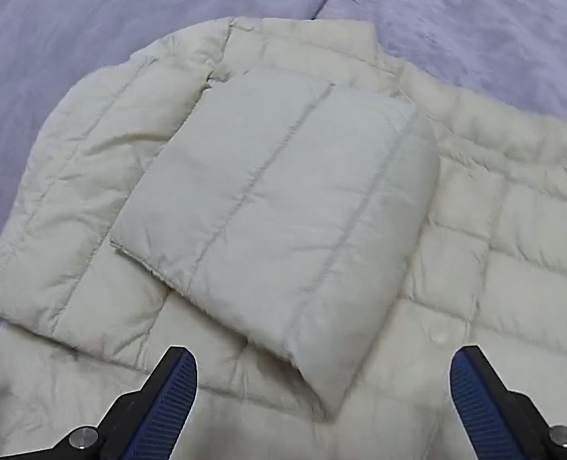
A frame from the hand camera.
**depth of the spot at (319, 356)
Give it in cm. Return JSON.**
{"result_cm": 14.9}

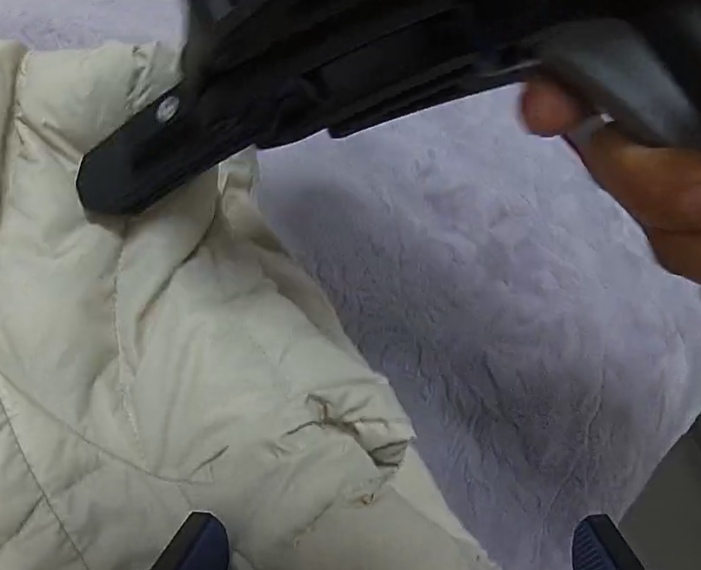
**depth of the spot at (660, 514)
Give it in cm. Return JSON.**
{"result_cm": 118.2}

